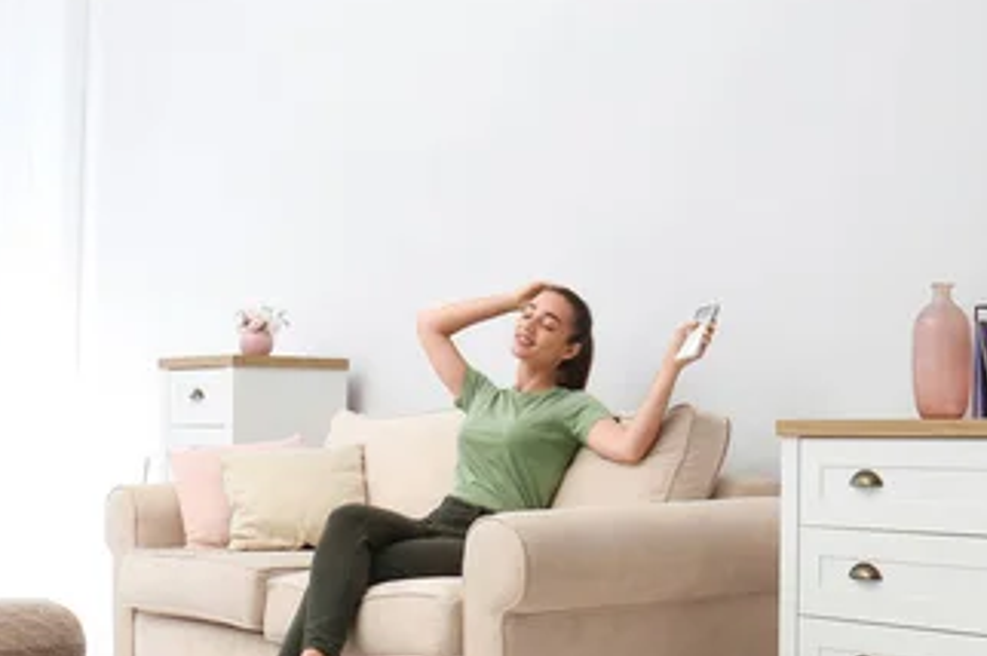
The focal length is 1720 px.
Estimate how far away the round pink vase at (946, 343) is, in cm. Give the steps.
Edge pixels: (942, 282), (942, 420)
True size ≈ 27.6 cm
Size in pixels = 420 − 282 = 138 px
Distance from the camera = focal length × true size / size in pixels = 1720 × 27.6 / 138 = 344.0 cm
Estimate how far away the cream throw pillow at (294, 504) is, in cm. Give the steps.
Edge pixels: (225, 492), (366, 492)
True size ≈ 37.1 cm
Size in pixels = 366 − 225 = 141 px
Distance from the camera = focal length × true size / size in pixels = 1720 × 37.1 / 141 = 452.6 cm
